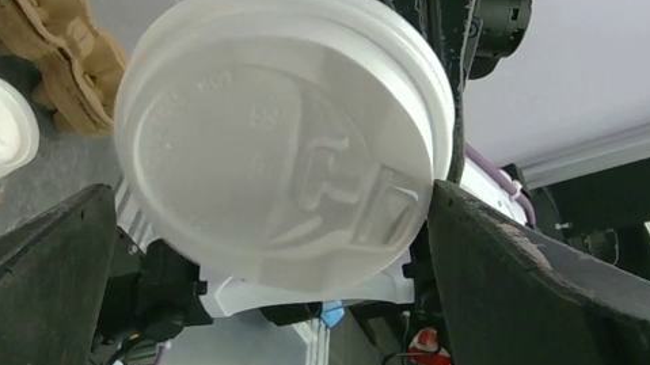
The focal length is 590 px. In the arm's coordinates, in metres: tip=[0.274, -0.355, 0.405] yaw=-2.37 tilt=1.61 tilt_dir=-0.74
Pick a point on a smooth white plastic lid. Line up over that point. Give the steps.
Smooth white plastic lid: pixel (284, 110)
Spot straight below the gripper: (267, 189)
Error right in the image ≈ -0.023 m, after correcting for the viewing angle (in raw pixels, the point is right of the landing spot)
Error up in the image ≈ 0.000 m
Image right, in the arm's axes = (cos(yaw), sin(yaw)) = (cos(-2.37), sin(-2.37)) = (-0.717, -0.697)
Image up, in the arm's axes = (-sin(yaw), cos(yaw)) = (0.697, -0.717)
Move = error right · image right + error up · image up = -0.023 · (-0.717, -0.697) + 0.000 · (0.697, -0.717) = (0.016, 0.016) m
Target = tip + move = (0.274, -0.355) + (0.016, 0.016) = (0.290, -0.339) m
Length of the move = √(0.016² + 0.016²) = 0.023 m
Lined up already (within 0.02 m)? 0.023 ≥ 0.02, so no
